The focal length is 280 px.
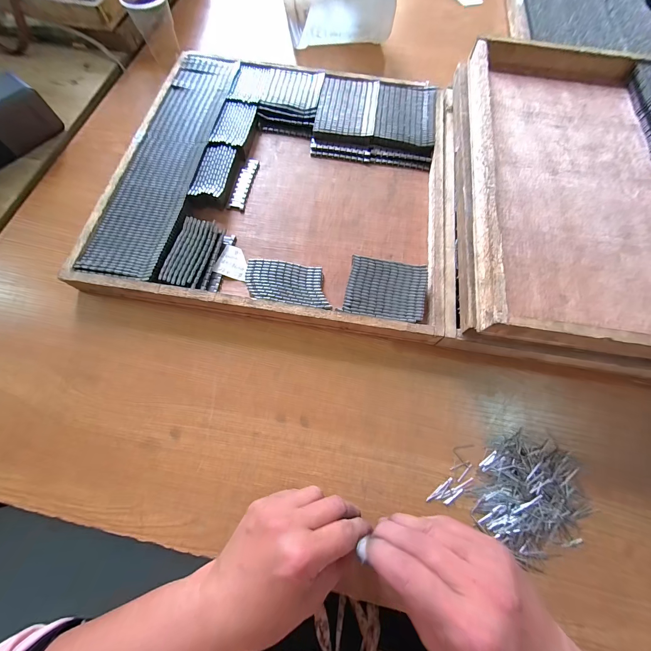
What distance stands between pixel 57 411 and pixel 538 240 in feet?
1.642

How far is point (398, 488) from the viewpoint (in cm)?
25.7

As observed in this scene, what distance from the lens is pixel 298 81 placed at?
409 mm

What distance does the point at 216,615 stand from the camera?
0.173 meters

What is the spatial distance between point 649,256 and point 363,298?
28.0 cm

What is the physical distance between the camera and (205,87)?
15.62 inches

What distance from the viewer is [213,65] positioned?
41.7 cm

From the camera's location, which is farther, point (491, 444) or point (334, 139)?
point (334, 139)

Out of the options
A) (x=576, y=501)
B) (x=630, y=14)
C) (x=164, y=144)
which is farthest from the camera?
(x=630, y=14)

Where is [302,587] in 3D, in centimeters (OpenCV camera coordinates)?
(-1.4, 16.0, 17.1)

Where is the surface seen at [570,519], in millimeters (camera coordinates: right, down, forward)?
(220, 174, 250)

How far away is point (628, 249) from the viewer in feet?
0.905

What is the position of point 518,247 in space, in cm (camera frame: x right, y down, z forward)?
(18.8, -7.6, 27.2)

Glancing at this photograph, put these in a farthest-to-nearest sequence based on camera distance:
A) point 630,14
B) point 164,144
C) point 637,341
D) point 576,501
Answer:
point 630,14 → point 164,144 → point 576,501 → point 637,341

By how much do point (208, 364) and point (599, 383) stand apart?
0.409 meters

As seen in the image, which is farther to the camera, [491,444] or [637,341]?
[491,444]

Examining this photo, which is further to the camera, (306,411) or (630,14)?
(630,14)

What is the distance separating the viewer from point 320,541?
17.8 centimetres

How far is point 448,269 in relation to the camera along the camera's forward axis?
1.006 feet

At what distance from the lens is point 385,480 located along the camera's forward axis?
25.9 centimetres

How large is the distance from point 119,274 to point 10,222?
18.4 centimetres

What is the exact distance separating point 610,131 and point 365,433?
1.496ft

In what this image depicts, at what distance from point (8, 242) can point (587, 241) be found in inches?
25.05
